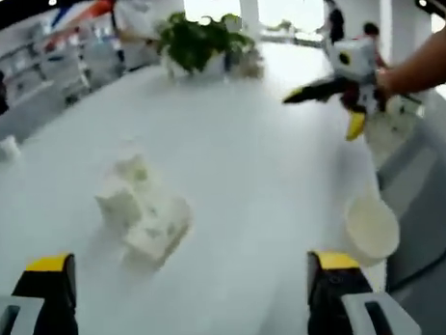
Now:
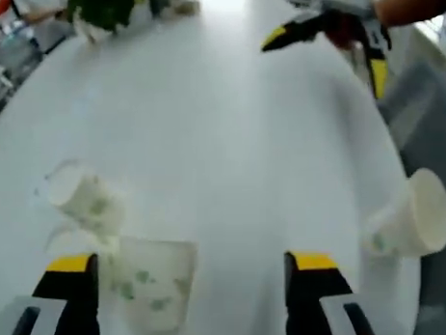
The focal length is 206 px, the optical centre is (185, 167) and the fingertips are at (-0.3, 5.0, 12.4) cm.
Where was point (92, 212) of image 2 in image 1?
[136, 178]
